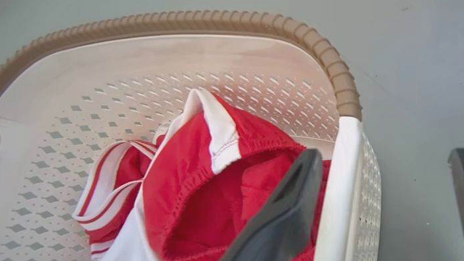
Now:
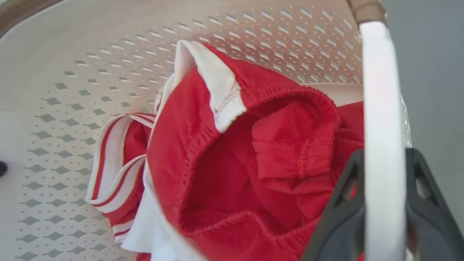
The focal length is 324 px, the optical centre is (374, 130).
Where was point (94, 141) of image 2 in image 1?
[92, 161]
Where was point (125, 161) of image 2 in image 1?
[117, 184]
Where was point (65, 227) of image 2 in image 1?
[47, 239]
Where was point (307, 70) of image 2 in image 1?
[299, 125]
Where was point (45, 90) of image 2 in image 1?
[60, 110]
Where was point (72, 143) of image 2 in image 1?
[72, 160]
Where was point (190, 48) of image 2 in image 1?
[201, 96]
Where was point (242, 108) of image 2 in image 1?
[238, 156]
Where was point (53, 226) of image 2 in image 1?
[36, 236]
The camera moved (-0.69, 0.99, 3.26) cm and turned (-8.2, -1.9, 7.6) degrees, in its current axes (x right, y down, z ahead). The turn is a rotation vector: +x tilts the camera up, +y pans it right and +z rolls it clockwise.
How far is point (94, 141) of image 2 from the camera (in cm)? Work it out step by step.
In image 1: (92, 161)
Lens distortion: too large to triangulate
Depth by eye ≈ 25.8 cm
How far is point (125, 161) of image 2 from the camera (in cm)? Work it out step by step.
In image 1: (117, 184)
Lens distortion: too large to triangulate
Depth by eye ≈ 26.3 cm
